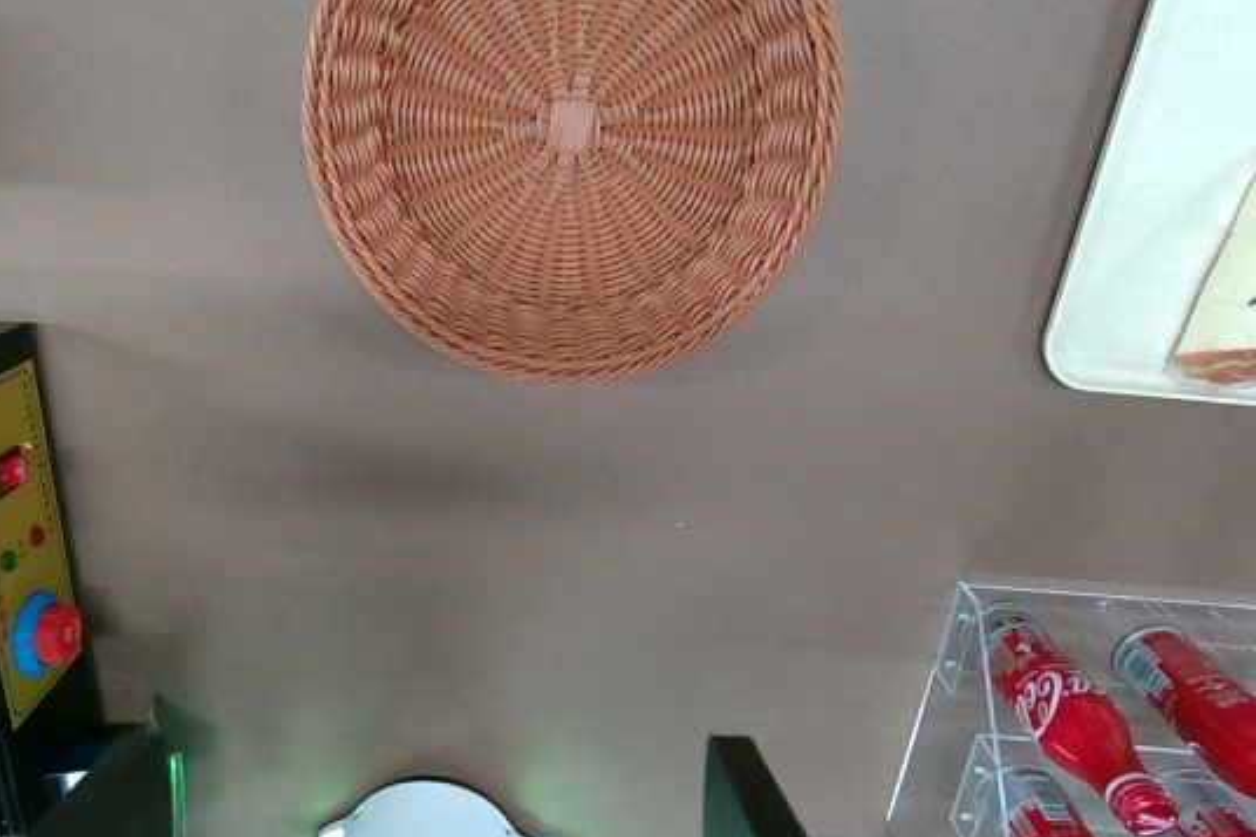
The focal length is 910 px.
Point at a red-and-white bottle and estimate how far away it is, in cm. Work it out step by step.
Location: (1060, 704)
Opposite edges: (985, 625), (1167, 826)
Span in pixels = √((1167 − 985)² + (826 − 625)²) = 271 px
True span ≈ 16.3 cm
Depth = focal length × true span ÷ span in pixels = 910 × 16.3 ÷ 271 = 54.7 cm
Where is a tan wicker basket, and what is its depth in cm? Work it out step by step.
Location: (577, 83)
Opposite edges: (305, 132), (837, 132)
Span in pixels = 837 − 305 = 532 px
True span ≈ 29.0 cm
Depth = focal length × true span ÷ span in pixels = 910 × 29.0 ÷ 532 = 49.6 cm
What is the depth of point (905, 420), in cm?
60.1
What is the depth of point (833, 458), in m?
0.614
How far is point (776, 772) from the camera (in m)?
0.716
